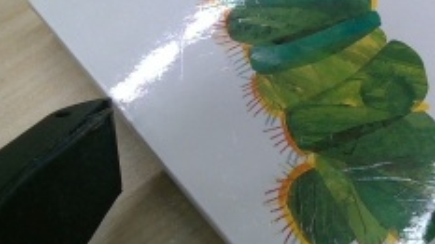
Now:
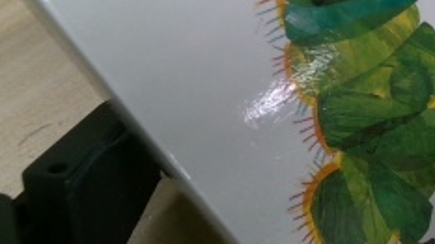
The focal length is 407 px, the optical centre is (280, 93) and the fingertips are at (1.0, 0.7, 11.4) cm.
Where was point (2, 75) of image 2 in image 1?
[22, 84]
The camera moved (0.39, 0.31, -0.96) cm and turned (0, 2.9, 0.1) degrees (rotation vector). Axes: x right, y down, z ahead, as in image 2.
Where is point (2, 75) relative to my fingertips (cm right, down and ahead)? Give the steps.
Match in image 1: (22, 84)
Lens distortion: small
Without the rotation = (22, 84) rotated by (0, -2.9, -0.1) degrees = (-8, 84)
Shift in x = -8 - 2 = -10 px
Pixels from centre = -8 - 280 = -288 px
Depth = (focal length * move right - pixels from centre * move ahead) / shift = (407 * 0.39 - (-288) * (-0.96)) / (-10) = (158.73 - 276.48) / (-10) = -117.75 / (-10) = 11.8 cm
Right of the camera = (x - centre x) * depth / focal length = (2 - 280) * 11.8 / 407 = -8.1 cm
Down from the camera = (y - centre y) * depth / focal length = (75 - 93) * 11.8 / 407 = -0.5 cm
From the fingertips = (right, down, depth) - fingertips = (-8.1, -0.5, 11.8) - (1.0, 0.7, 11.4) = (-9.1, -1.2, 0.4) cm
Is that point where the fingertips would close? no
